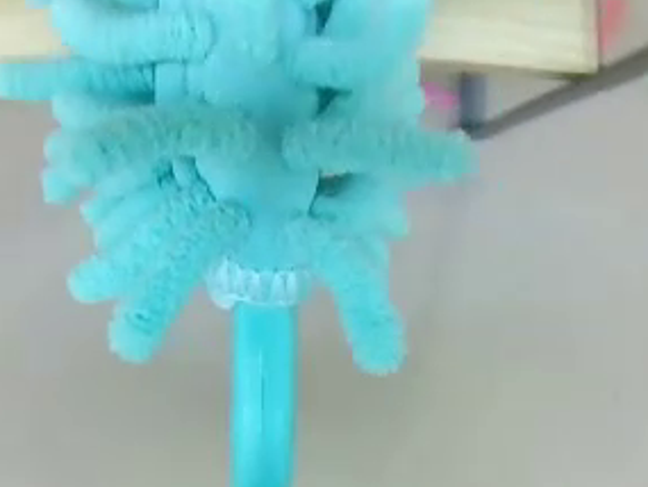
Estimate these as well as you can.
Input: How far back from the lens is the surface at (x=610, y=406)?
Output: 0.366 metres
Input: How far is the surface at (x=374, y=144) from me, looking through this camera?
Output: 0.110 metres
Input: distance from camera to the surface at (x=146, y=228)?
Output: 0.112 metres
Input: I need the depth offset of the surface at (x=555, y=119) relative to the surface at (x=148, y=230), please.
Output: 0.246 metres
